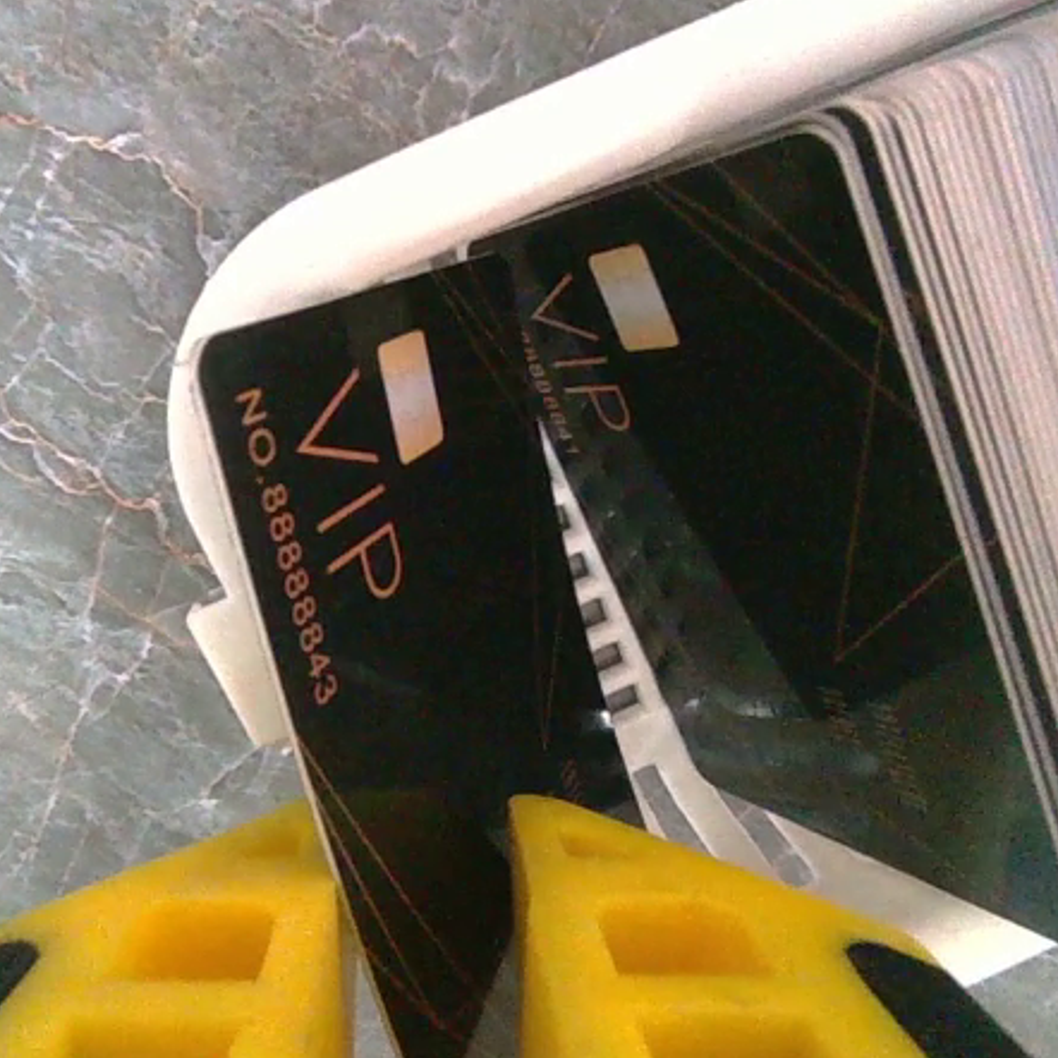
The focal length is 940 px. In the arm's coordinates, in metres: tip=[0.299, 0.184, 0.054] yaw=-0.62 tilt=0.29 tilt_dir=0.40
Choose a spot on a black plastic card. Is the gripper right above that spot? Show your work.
Black plastic card: at (357, 640)
Going straight down, the gripper lands at: (441, 842)
Gap right in the picture ~ -0.009 m
Gap up in the picture ~ 0.028 m
Picture right, in the arm's axes = (cos(yaw), sin(yaw)) = (cos(-0.62), sin(-0.62)) = (0.814, -0.581)
Picture up, in the arm's axes = (-sin(yaw), cos(yaw)) = (0.581, 0.814)
Move = gap right * picture right + gap up * picture up = -0.009 * (0.814, -0.581) + 0.028 * (0.581, 0.814) = (0.009, 0.028) m
Goal = tip + move = (0.299, 0.184) + (0.009, 0.028) = (0.308, 0.212) m
Distance to move = sqrt(0.009**2 + 0.028**2) = 0.029 m
Lined up (within 0.02 m)? 0.029 >= 0.02, so no
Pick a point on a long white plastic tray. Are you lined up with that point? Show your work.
Long white plastic tray: at (621, 106)
Going straight down, the gripper lands at: (441, 842)
Gap right in the picture ~ 0.014 m
Gap up in the picture ~ 0.069 m
Picture right, in the arm's axes = (cos(yaw), sin(yaw)) = (cos(-0.62), sin(-0.62)) = (0.814, -0.581)
Picture up, in the arm's axes = (-sin(yaw), cos(yaw)) = (0.581, 0.814)
Move = gap right * picture right + gap up * picture up = 0.014 * (0.814, -0.581) + 0.069 * (0.581, 0.814) = (0.051, 0.048) m
Goal = tip + move = (0.299, 0.184) + (0.051, 0.048) = (0.350, 0.232) m
Distance to move = sqrt(0.051**2 + 0.048**2) = 0.070 m
Lined up (within 0.02 m)? 0.070 >= 0.02, so no
